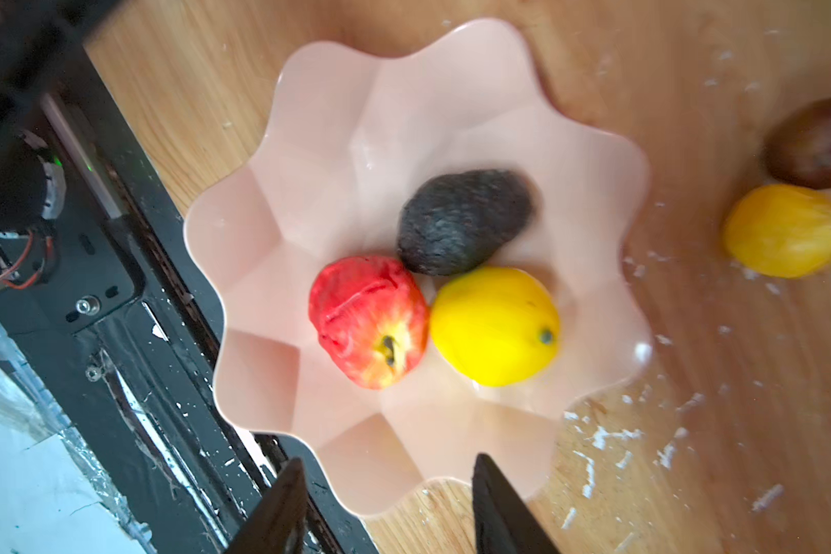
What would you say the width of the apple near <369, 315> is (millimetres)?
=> 60 mm.
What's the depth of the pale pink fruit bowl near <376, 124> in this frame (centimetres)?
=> 20.7 cm.
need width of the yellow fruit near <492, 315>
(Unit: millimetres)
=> 62 mm.
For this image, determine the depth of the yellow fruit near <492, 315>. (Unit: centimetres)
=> 16.8 cm.
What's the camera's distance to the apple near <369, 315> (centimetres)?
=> 17.7 cm.
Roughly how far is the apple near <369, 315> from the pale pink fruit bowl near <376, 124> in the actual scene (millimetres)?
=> 108 mm.
